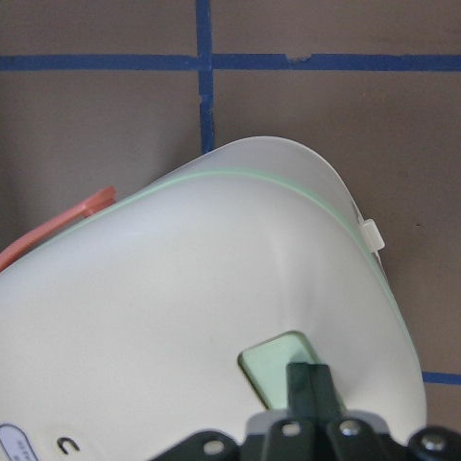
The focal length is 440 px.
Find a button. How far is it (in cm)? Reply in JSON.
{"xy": [265, 365], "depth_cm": 15.1}
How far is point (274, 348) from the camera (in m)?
0.149
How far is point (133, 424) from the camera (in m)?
0.165
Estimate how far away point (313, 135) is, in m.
0.306
